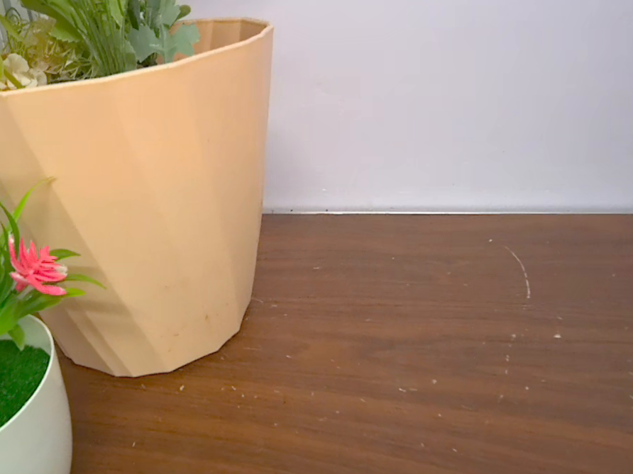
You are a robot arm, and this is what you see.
### distance from camera to pixel <395, 140>? Round it.
20 inches.

### How much deeper does pixel <627, 267> sit in the image than pixel <411, 433>? Round it.
6 inches.

### Depth of pixel <445, 29> from the viewer? Round it.
18 inches.

### What's the camera depth reading for pixel <450, 455>? Round it.
11 inches.

### How far off is pixel <211, 402> from whoever took this picture? Round it.
11 inches.

### Say the depth of pixel <67, 207>. Round it.
8 inches.

